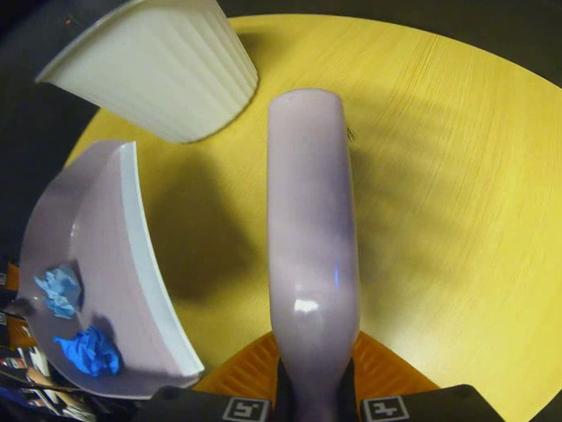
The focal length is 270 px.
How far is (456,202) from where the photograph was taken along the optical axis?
202 millimetres

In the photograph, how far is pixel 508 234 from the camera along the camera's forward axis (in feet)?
0.592

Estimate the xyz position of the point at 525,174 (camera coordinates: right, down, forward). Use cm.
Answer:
(24.8, -5.1, 17.7)

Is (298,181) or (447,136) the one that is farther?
(447,136)

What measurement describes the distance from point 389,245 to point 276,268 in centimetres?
15.4

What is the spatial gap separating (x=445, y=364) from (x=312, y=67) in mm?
406

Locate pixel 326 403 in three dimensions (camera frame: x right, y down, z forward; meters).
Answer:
(0.018, 0.098, 0.085)

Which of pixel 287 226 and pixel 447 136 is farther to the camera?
pixel 447 136

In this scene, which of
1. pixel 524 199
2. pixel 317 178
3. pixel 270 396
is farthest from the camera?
pixel 524 199

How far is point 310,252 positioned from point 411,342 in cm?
20.0

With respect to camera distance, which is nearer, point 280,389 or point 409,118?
point 280,389

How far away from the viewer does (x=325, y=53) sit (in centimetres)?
25.9

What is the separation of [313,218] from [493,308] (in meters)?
0.239

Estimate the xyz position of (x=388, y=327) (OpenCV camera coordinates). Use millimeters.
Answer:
(101, 126, 209)

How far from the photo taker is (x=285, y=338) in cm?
9.6

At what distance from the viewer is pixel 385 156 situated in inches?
9.02

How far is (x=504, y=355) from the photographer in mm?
163

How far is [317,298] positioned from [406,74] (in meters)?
0.278

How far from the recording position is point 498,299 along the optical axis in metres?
0.178

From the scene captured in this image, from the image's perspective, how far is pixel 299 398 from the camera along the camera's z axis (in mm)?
88

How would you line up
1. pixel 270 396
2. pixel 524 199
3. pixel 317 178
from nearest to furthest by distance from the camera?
pixel 270 396 < pixel 317 178 < pixel 524 199

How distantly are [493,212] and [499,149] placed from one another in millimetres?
77

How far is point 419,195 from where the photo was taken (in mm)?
216
